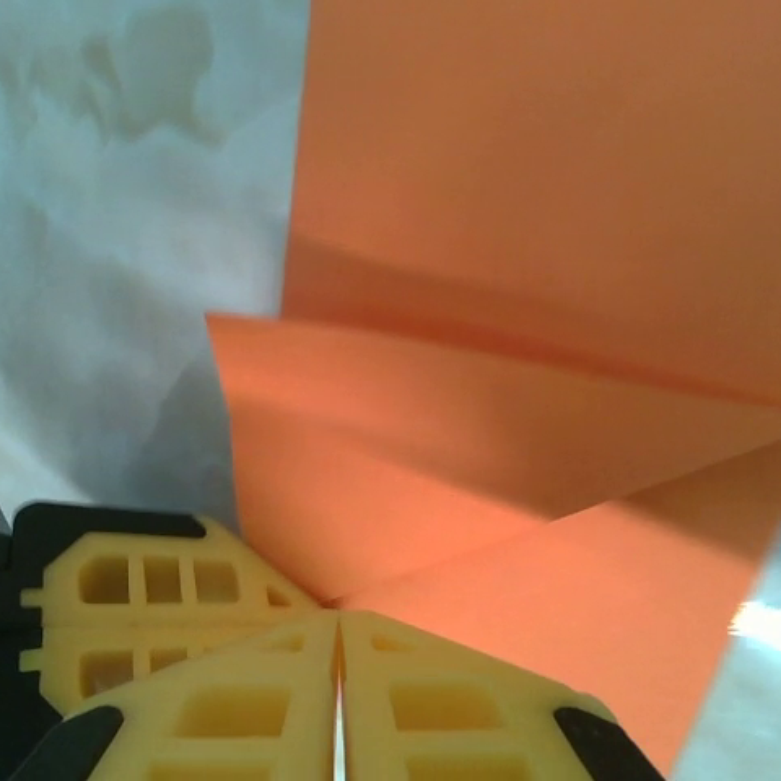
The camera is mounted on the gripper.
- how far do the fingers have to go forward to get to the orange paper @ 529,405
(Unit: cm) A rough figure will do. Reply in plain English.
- The approach-axis offset between the TCP and the orange paper @ 529,405 is 3 centimeters.
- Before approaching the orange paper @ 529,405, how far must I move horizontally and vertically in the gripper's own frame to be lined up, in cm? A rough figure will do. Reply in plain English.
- To center the orange paper @ 529,405 on the tool axis, the gripper moves 3 centimeters right and 2 centimeters up.
